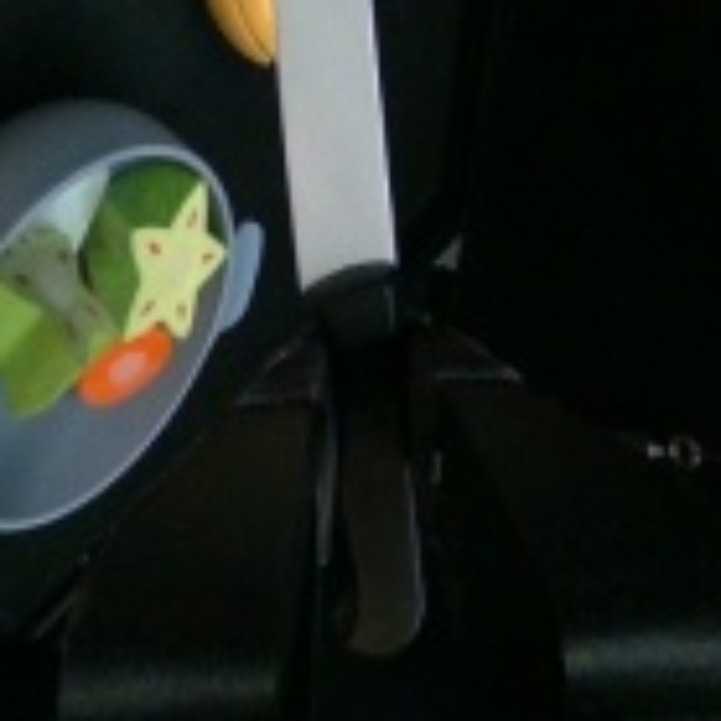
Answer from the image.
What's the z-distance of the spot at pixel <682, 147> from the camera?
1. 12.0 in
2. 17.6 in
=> 2. 17.6 in
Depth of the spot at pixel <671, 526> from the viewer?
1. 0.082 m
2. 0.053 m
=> 1. 0.082 m
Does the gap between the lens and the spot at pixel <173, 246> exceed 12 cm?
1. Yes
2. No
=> 1. Yes
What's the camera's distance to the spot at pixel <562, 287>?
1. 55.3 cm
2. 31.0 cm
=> 1. 55.3 cm
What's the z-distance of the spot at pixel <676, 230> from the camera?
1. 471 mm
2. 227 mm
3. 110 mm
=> 1. 471 mm
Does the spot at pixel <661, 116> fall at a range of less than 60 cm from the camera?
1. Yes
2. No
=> 1. Yes
